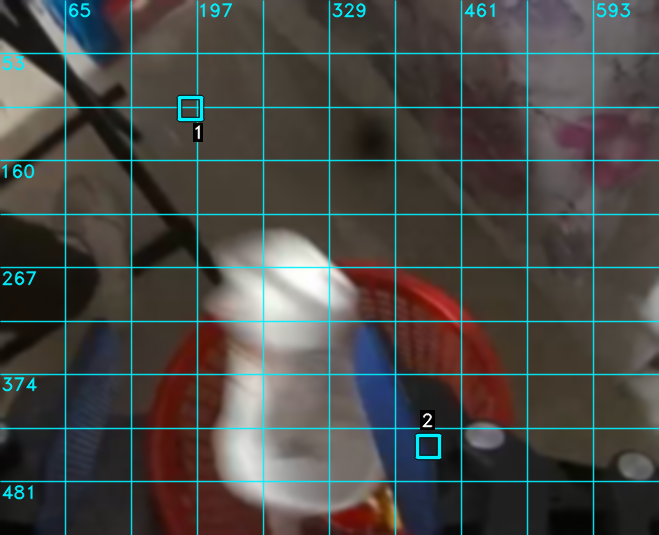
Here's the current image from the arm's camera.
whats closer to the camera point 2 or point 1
Point 2
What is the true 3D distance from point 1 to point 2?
992 millimetres
